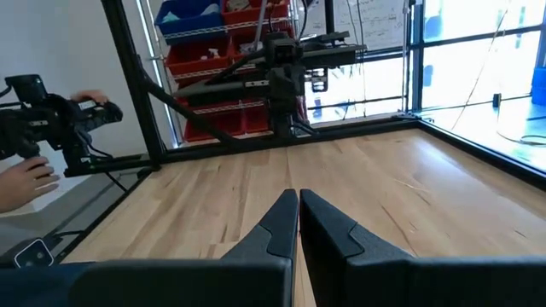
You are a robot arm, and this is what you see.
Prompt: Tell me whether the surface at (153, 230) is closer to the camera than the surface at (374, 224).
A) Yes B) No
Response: B) No

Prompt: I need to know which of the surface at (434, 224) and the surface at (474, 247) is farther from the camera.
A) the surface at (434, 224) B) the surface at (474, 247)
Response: A) the surface at (434, 224)

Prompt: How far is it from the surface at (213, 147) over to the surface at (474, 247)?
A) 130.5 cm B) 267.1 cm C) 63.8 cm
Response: C) 63.8 cm

